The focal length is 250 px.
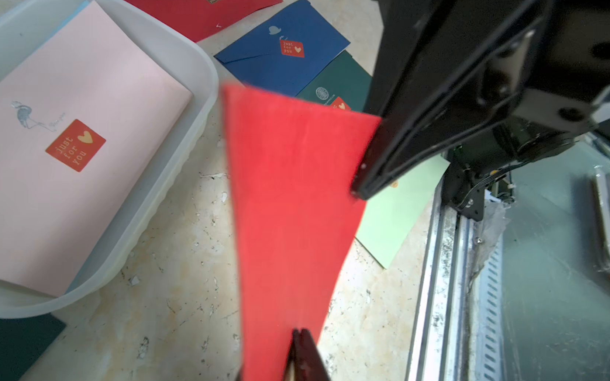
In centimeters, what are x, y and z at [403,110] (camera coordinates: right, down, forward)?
(3.4, -2.6, 9.0)

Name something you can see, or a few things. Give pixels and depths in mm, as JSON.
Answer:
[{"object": "pink envelope", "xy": [58, 193], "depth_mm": 198}, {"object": "navy envelope", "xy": [269, 64], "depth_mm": 360}, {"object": "light blue envelope", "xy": [77, 10], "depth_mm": 215}]

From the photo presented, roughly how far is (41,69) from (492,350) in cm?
55.7

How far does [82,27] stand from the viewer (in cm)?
21.4

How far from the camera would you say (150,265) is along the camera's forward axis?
0.215m

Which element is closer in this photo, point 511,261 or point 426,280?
point 426,280

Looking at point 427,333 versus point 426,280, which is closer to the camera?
point 427,333

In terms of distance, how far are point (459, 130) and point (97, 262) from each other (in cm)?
27.3

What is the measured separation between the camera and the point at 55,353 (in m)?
0.170

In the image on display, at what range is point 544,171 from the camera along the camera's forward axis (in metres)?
0.529

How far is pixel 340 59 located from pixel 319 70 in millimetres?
53

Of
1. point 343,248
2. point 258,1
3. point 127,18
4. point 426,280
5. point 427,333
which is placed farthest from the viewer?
point 258,1

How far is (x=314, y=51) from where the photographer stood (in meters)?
0.407

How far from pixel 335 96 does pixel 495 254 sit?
0.330 metres

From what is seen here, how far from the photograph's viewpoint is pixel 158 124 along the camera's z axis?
0.866ft

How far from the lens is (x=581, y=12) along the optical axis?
0.082 metres

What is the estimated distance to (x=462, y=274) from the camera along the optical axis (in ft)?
1.163

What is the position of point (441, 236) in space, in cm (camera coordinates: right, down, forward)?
(19.4, 6.3, 36.8)
